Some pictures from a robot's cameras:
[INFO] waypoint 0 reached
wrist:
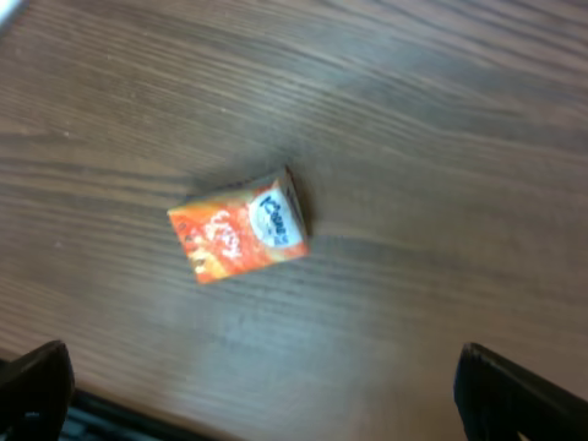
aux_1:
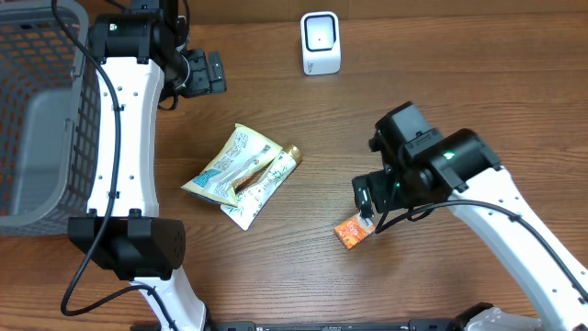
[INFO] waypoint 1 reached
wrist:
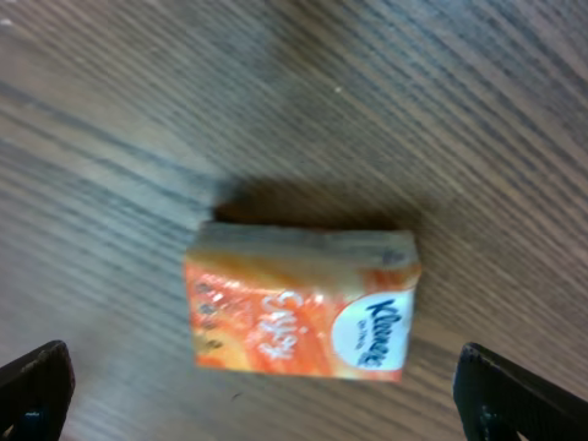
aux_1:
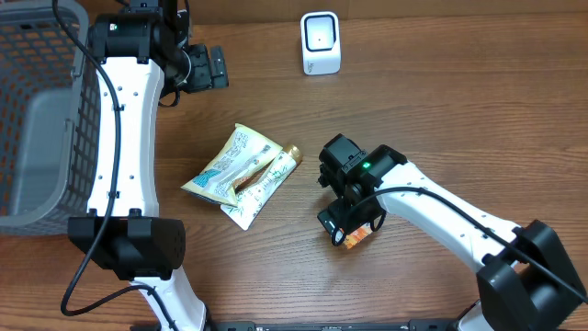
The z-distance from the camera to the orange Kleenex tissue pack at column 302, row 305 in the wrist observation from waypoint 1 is 12.1 cm.
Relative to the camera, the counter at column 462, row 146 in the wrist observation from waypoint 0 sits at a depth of 23.7 cm.
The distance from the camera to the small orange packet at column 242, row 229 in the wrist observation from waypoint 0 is 22.9 cm.
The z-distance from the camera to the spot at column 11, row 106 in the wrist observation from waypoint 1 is 13.5 cm.
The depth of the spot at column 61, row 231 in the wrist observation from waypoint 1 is 15.5 cm.
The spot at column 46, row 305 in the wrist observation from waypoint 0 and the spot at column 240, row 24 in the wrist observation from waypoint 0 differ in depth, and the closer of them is the spot at column 240, row 24 in the wrist observation from waypoint 0.
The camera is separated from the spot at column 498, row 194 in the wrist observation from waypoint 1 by 14.0 cm.
